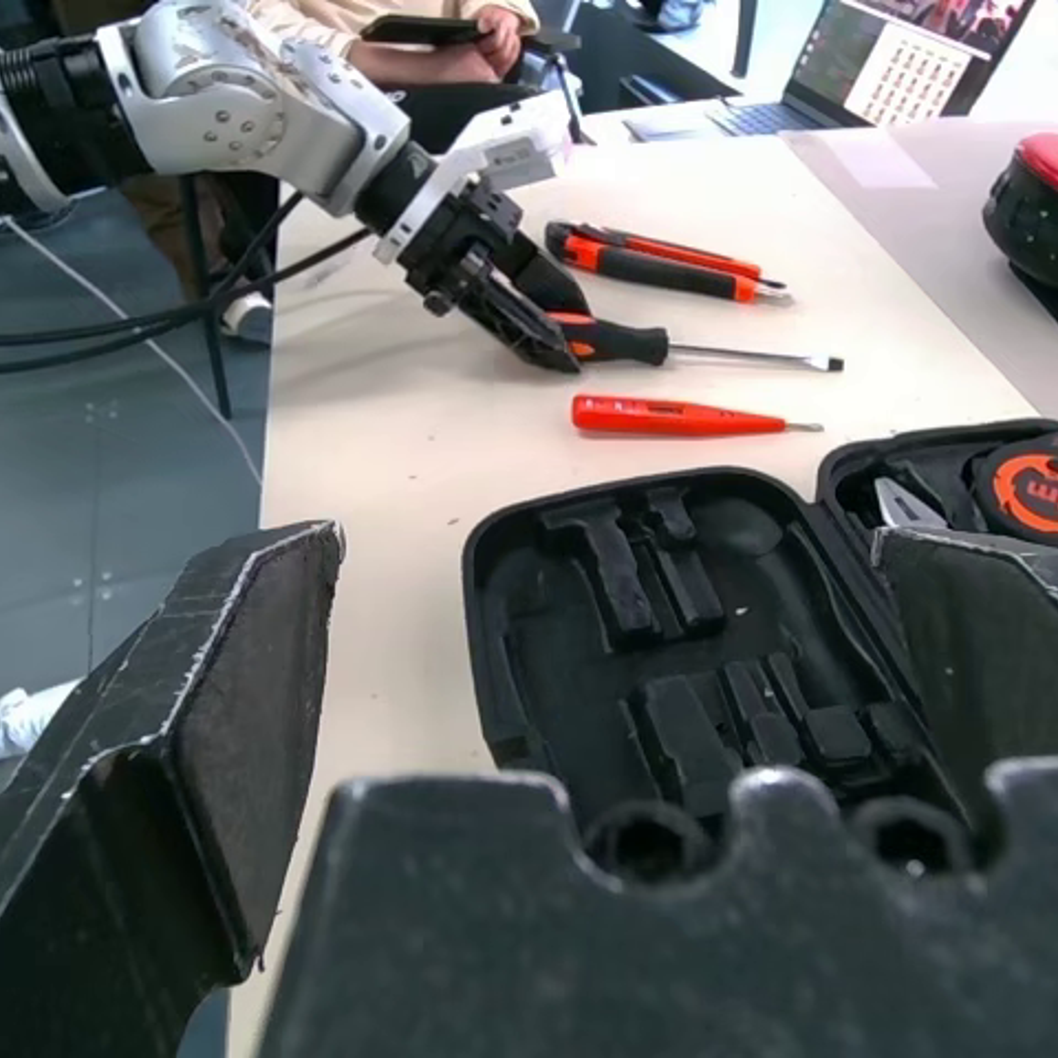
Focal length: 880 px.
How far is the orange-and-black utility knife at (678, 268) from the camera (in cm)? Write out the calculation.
Physical size ≈ 14.8 cm
Endpoints: (547, 238), (787, 294)
Apparent size = √((787 − 547)² + (294 − 238)²) = 246 px
Depth = focal length × physical size ÷ apparent size = 880 × 14.8 ÷ 246 = 52.9 cm
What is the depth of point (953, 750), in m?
0.087
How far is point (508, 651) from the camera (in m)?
0.304
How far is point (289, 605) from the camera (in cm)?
8.2
